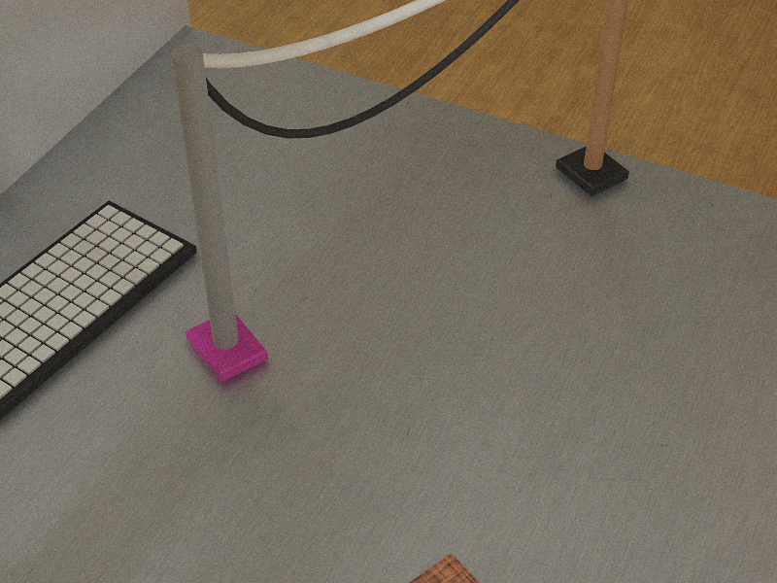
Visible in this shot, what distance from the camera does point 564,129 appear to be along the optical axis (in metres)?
2.61

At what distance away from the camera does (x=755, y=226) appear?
1.38 m

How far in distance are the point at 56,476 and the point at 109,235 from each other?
31.1 centimetres

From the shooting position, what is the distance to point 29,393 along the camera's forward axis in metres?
1.20

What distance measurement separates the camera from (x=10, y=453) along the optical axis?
1.16 metres

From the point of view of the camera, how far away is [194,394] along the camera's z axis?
3.955ft

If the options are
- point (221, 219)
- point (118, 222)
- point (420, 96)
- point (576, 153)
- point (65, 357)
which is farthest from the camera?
point (420, 96)

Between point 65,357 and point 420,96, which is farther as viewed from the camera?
point 420,96

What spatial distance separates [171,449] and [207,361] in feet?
0.34

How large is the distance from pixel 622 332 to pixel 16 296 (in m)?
0.62

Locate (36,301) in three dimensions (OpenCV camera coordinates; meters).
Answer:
(-0.363, 0.011, 1.271)

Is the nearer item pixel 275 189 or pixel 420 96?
pixel 275 189

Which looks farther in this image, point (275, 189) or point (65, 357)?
point (275, 189)

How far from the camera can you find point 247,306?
4.232 feet

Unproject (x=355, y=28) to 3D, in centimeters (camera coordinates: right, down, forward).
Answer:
(-2.9, -23.0, 108.1)

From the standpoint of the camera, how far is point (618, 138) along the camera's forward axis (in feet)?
8.48

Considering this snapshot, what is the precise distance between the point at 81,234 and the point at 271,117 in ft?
0.99

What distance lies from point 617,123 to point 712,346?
143.8cm

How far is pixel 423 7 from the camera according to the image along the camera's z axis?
43.70 inches

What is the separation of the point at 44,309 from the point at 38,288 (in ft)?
0.11

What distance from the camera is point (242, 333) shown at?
4.076 feet

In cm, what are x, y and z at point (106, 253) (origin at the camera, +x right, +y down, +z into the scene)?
(-30.3, -4.1, 132.2)

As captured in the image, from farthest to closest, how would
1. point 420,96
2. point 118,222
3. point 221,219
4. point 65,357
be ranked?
1. point 420,96
2. point 118,222
3. point 65,357
4. point 221,219
